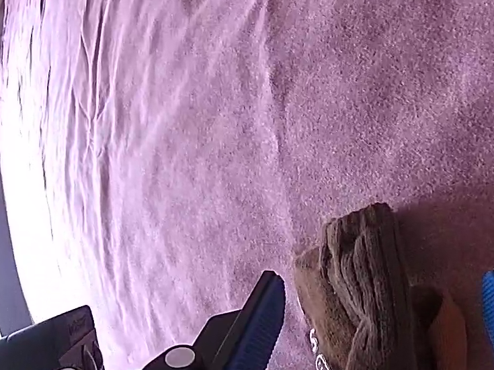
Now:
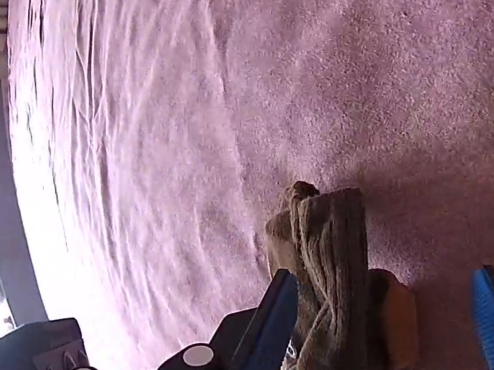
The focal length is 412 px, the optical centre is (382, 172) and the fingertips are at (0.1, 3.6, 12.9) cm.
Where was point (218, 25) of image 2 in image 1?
[278, 70]
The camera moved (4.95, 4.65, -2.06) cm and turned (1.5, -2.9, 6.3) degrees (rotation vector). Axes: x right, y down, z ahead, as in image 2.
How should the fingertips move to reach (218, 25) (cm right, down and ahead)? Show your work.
Same point in image 1: (278, 70)
Lens distortion: too large to triangulate
Depth by eye ≈ 21.6 cm
Right of the camera ≈ -9.6 cm
Down from the camera ≈ -8.6 cm
Offset = (right, down, depth) - fingertips = (-9.6, -8.6, 21.6) - (0.1, 3.6, 12.9) = (-9.7, -12.2, 8.7) cm
Between the fingers? no
